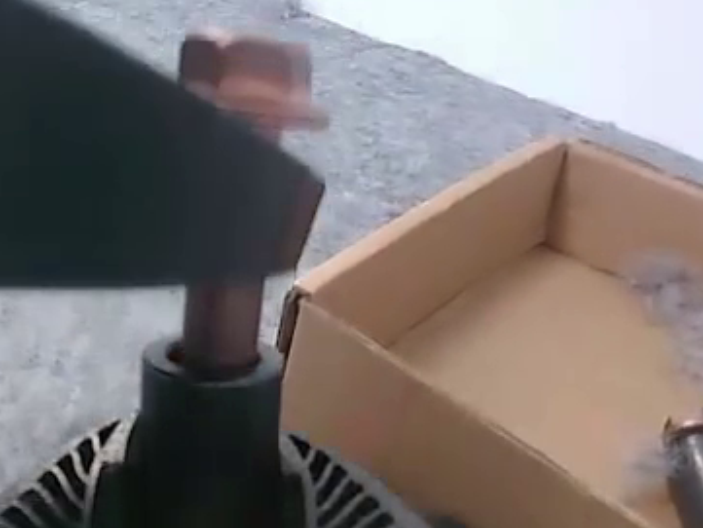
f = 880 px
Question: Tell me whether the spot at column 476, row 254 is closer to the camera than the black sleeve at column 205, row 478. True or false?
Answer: False

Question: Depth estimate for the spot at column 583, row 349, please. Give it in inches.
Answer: 10.5 inches

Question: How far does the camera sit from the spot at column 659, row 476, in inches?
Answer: 8.9 inches

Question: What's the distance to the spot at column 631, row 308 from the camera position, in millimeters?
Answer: 288 millimeters

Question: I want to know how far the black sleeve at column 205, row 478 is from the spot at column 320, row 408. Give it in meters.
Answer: 0.090 meters

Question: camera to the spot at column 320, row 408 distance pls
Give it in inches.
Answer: 7.8 inches

